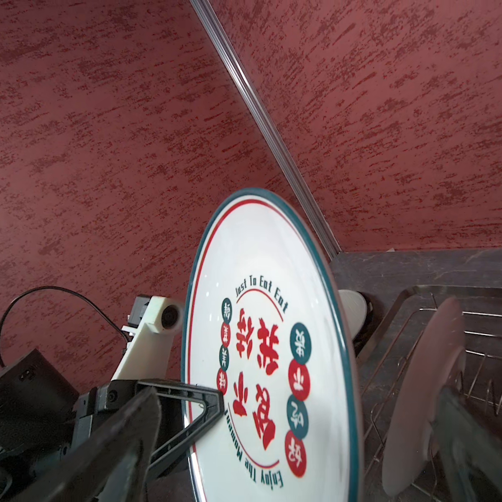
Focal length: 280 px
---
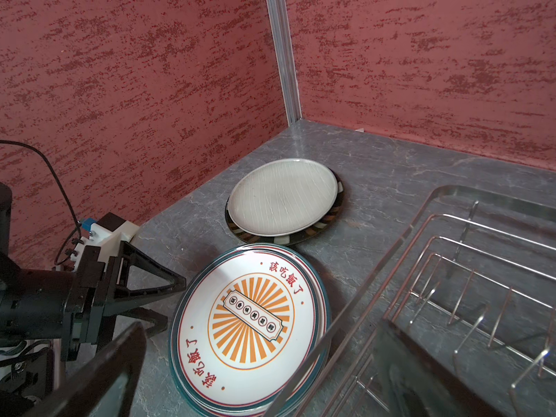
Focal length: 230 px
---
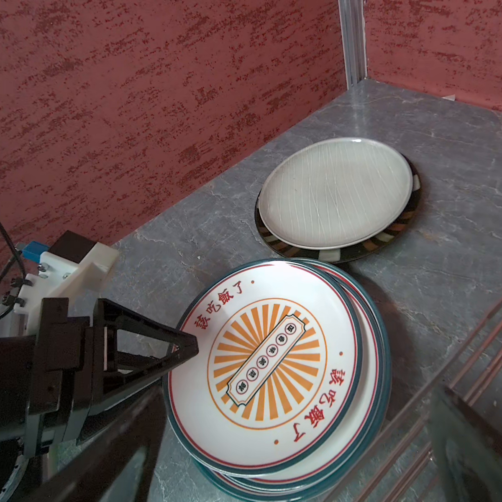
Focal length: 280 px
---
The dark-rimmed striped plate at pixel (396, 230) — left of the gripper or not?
no
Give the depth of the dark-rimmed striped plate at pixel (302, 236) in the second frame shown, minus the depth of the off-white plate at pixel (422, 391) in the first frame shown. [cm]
14.6 cm
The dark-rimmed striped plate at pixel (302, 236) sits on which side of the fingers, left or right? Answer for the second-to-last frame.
right
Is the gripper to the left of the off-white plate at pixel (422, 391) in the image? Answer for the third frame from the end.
yes
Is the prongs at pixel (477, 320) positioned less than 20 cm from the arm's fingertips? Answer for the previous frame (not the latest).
no
